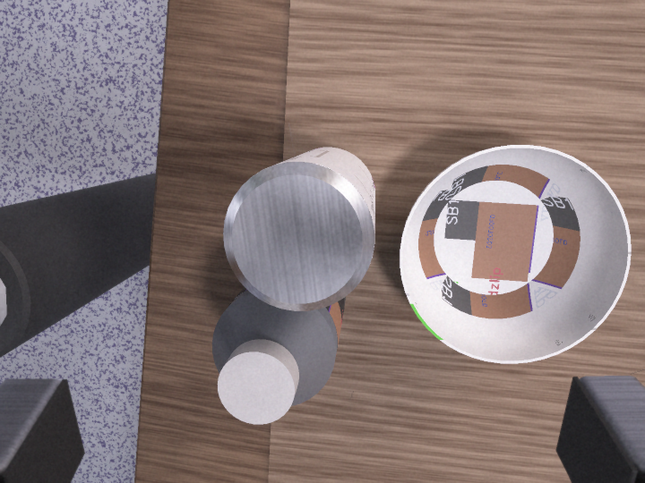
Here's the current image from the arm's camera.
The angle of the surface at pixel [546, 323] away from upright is 22 degrees.
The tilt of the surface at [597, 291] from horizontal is 75 degrees.
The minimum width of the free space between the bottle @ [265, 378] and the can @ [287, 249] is 0.8cm.
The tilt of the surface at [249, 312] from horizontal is 59 degrees.
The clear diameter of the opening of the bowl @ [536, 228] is 10.3cm.
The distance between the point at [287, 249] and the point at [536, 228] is 17.4cm.
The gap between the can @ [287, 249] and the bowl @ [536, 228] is 1.5cm.
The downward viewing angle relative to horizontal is 77 degrees.
